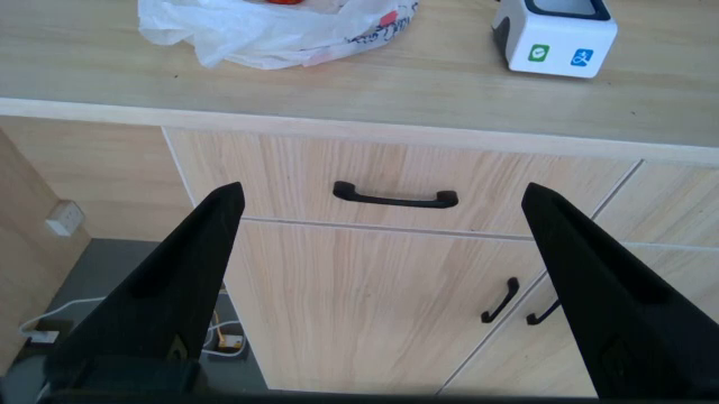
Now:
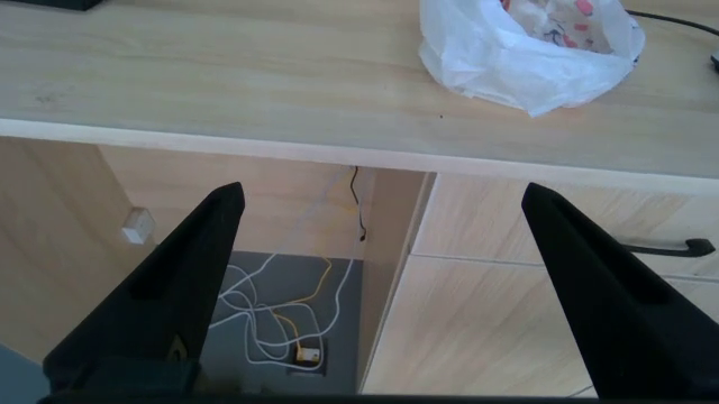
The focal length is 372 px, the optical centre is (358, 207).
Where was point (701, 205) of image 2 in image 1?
[423, 155]
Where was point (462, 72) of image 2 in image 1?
[159, 30]
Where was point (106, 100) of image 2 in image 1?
out of view
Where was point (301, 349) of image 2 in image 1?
[223, 336]
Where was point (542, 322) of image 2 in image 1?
[371, 288]
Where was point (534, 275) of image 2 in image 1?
[325, 235]
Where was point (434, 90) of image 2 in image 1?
[188, 55]
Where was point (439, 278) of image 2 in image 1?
[242, 241]
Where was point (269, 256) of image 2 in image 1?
hidden
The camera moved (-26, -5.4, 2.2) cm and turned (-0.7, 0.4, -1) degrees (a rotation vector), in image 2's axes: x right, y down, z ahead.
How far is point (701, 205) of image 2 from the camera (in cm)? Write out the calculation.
In image 1: (423, 155)
Lens distortion: small
Without the rotation = (423, 155) rotated by (0.7, -0.4, 1) degrees = (421, 152)
Disparity in x = 421 - 701 = -280 px
Pixels from centre = 421 - 358 = 63 px
Depth = (focal length × move right - pixels from centre × move ahead) / disparity = (372 × (-26) - 63 × 2.2) / (-280) = (-9672 - 138.6) / (-280) = -9810.6 / (-280) = 35.0 cm
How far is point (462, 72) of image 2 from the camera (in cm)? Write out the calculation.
In image 1: (159, 30)
Lens distortion: small
Without the rotation = (159, 30) rotated by (0.7, -0.4, 1) degrees = (158, 20)
Disparity in x = 158 - 462 = -304 px
Pixels from centre = 158 - 358 = -200 px
Depth = (focal length × move right - pixels from centre × move ahead) / disparity = (372 × (-26) - (-200) × 2.2) / (-304) = (-9672 - (-440)) / (-304) = -9232 / (-304) = 30.4 cm
